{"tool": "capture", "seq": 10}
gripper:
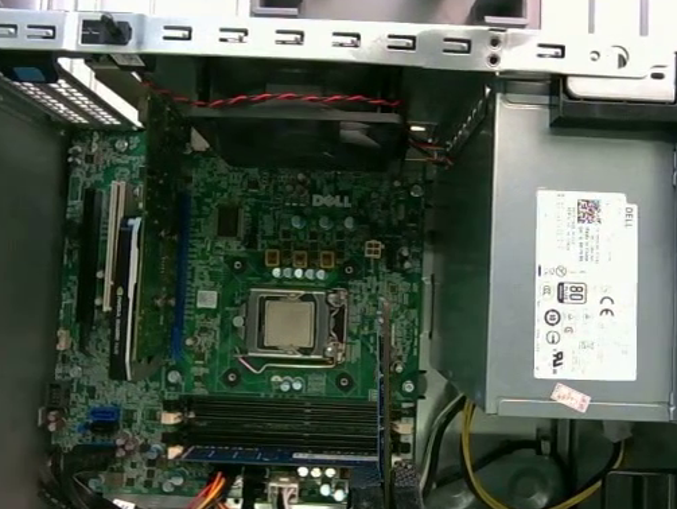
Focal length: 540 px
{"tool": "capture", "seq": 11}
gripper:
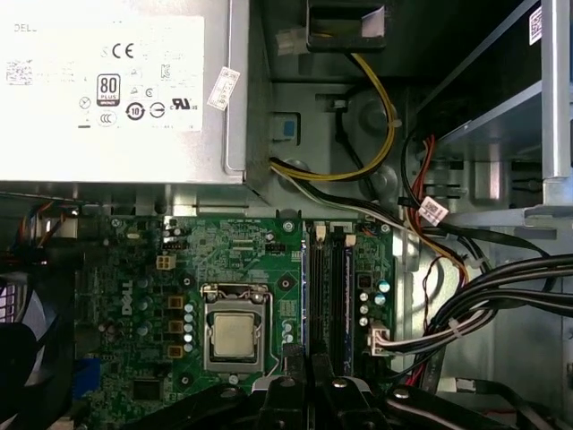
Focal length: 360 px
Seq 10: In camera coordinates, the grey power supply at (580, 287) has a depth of 0.217 m.
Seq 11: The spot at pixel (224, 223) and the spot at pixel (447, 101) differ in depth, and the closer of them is the spot at pixel (447, 101).
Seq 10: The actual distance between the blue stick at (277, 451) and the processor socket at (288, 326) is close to 0.080 m.
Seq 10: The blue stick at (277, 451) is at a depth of 0.340 m.
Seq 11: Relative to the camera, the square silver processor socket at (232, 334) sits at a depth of 0.261 m.
